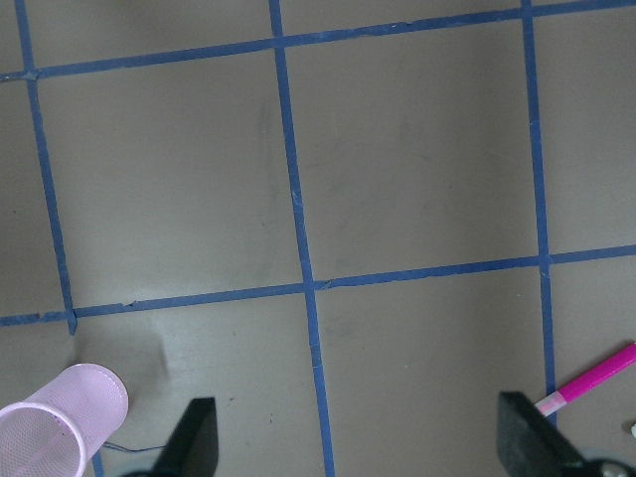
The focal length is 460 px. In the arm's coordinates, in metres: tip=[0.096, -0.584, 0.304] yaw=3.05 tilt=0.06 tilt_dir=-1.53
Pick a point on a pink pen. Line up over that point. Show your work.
Pink pen: at (586, 381)
Where the gripper would land: (335, 279)
Error right in the picture ≈ 0.256 m
Error up in the picture ≈ -0.111 m
Picture right, in the arm's axes = (cos(yaw), sin(yaw)) = (cos(3.05), sin(3.05)) = (-0.996, 0.091)
Picture up, in the arm's axes = (-sin(yaw), cos(yaw)) = (-0.091, -0.996)
Move = error right × picture right + error up × picture up = 0.256 × (-0.996, 0.091) + (-0.111) × (-0.091, -0.996) = (-0.245, 0.134) m
Goal = tip + move = (0.096, -0.584) + (-0.245, 0.134) = (-0.149, -0.450) m
Length of the move = √((-0.245)² + 0.134²) = 0.279 m
Lined up before moving (within 0.02 m)? 0.279 ≥ 0.02, so no
